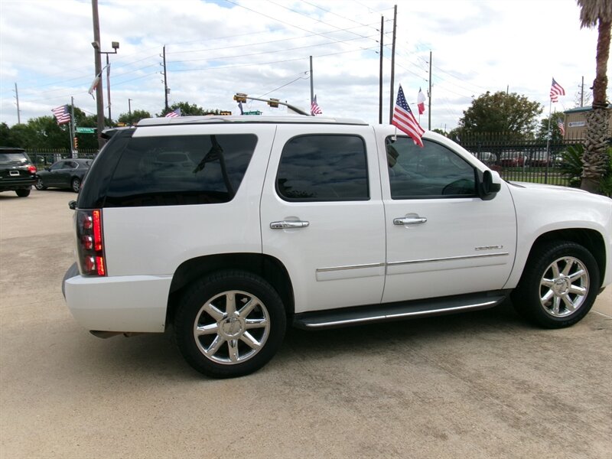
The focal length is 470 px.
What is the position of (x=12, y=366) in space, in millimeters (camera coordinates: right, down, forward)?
(-2449, 1140, 3947)

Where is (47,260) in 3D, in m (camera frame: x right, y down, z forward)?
(-4.24, 0.51, 7.75)

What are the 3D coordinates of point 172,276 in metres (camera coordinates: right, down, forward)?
(-0.96, 0.34, 3.38)

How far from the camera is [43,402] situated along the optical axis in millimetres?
3352

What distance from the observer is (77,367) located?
12.8 feet

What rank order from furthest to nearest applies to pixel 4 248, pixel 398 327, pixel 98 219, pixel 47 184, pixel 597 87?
pixel 47 184, pixel 597 87, pixel 4 248, pixel 398 327, pixel 98 219

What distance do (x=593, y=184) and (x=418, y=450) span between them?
38.5 feet

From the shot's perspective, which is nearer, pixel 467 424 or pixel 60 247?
pixel 467 424

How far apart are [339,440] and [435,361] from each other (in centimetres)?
137

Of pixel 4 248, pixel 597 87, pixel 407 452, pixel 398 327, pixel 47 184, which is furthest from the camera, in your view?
pixel 47 184

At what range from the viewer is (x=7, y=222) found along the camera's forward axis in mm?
12102

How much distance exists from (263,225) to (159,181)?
2.66 ft

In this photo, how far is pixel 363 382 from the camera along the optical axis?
3.55m

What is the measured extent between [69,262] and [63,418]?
16.7ft

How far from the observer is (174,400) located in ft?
11.0

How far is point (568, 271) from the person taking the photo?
176 inches

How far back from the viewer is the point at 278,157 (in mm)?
3652

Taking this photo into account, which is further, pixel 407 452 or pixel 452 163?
pixel 452 163

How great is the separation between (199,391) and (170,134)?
189 centimetres

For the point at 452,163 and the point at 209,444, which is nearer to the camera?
the point at 209,444

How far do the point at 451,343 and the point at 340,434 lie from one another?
1.75 meters

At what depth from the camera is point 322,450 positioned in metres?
2.73

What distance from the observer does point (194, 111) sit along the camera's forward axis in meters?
66.2
